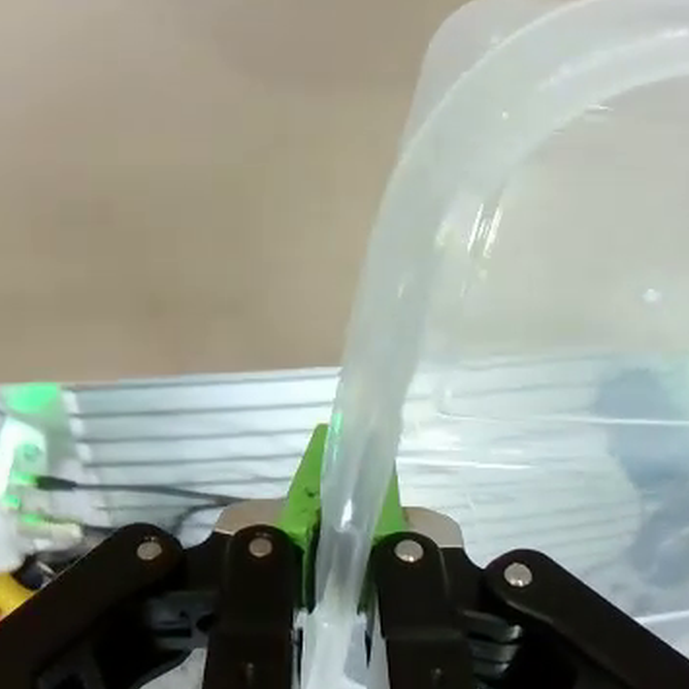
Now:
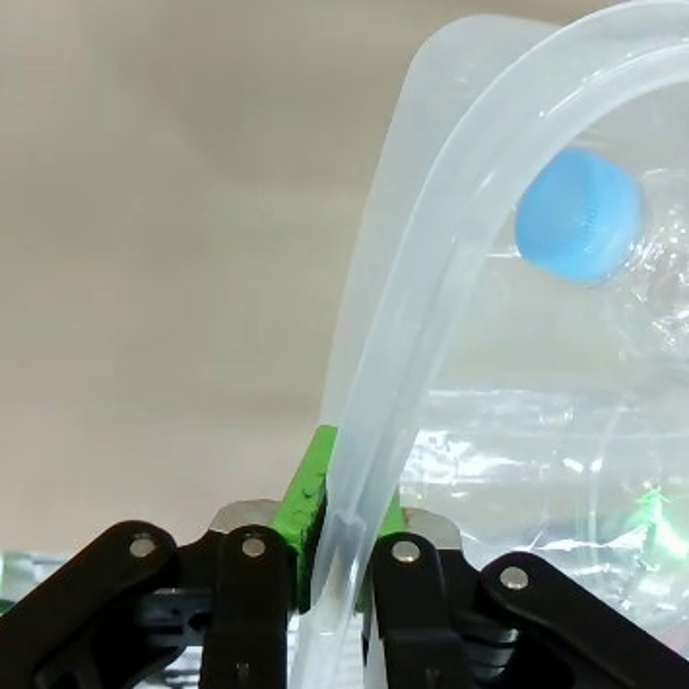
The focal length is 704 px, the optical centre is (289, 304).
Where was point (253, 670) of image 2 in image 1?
on the gripper
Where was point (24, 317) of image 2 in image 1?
out of view
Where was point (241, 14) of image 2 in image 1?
out of view
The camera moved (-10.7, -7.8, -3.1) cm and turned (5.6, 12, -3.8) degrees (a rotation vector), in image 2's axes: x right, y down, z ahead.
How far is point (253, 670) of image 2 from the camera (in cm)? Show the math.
Match in image 1: it moves with the camera, so can't triangulate
Estimated depth ~ 8.1 cm
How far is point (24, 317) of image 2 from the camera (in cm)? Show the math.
Match in image 1: out of view, so can't triangulate
Estimated depth ~ 29.6 cm
